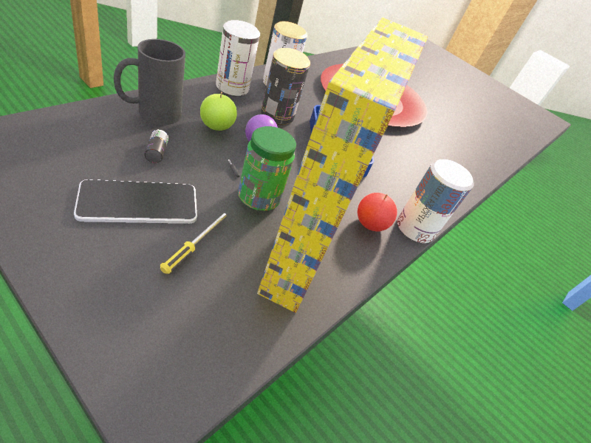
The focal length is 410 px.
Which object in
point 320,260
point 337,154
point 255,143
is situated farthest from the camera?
point 255,143

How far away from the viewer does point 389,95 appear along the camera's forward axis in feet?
1.03

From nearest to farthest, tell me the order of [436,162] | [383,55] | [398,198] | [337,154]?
[337,154]
[383,55]
[436,162]
[398,198]

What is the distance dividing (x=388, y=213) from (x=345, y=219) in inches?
2.81

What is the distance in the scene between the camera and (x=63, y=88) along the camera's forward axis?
6.658ft

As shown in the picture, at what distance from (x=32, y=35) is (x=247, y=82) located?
215.7 cm

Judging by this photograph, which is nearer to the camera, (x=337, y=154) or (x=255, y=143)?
(x=337, y=154)

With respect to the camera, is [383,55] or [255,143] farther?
[255,143]

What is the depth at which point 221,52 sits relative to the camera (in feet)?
2.48

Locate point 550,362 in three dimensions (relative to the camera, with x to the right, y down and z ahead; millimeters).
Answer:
(1016, 563, 1635)

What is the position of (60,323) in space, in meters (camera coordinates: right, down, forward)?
(-0.241, 0.105, 0.423)

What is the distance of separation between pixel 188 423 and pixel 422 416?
46.32 inches

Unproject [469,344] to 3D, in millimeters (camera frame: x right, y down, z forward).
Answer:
(675, 477, 1595)

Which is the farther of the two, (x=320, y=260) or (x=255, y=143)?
(x=255, y=143)

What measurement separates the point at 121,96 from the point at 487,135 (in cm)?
79.6

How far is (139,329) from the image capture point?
43.9 cm

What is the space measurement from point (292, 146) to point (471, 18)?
2.43m

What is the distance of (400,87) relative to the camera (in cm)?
33.0

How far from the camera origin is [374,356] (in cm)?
145.1

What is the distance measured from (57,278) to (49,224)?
0.270 ft

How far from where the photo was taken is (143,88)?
25.35 inches

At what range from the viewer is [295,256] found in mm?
439

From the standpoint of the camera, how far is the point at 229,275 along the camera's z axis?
20.32 inches
